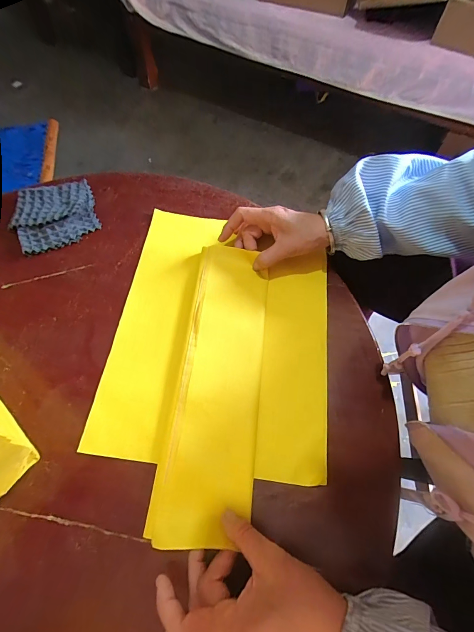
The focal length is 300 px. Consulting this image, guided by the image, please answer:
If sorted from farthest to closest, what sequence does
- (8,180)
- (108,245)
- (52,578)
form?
(8,180)
(108,245)
(52,578)

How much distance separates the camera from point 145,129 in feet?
4.423

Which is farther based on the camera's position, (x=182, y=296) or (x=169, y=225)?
(x=169, y=225)

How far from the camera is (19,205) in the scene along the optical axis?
0.471 meters

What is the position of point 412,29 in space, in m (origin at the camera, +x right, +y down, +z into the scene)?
(0.570, -0.931, 0.971)

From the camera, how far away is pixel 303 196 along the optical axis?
125.0 centimetres

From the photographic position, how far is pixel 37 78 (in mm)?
1414

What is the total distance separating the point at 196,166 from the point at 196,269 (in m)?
1.215

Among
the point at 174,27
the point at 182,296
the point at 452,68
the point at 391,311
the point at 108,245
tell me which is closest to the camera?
the point at 182,296

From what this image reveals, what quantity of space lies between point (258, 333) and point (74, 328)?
0.802 feet

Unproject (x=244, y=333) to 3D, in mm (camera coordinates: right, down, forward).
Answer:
(10, 23, 383)

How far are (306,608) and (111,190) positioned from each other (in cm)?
57.8

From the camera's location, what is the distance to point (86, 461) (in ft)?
1.061

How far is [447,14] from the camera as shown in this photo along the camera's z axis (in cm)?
93.4

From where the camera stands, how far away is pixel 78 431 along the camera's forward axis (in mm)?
339

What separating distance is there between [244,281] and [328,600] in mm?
333

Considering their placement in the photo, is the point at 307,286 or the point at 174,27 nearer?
the point at 307,286

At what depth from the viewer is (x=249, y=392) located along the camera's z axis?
0.349 metres

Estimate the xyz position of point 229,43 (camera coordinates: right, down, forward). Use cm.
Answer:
(-2.8, -101.2, 111.1)

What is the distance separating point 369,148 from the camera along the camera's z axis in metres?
1.544

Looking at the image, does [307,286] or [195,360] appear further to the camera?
[307,286]

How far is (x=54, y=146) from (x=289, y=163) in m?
0.902

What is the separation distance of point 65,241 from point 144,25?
4.080 ft
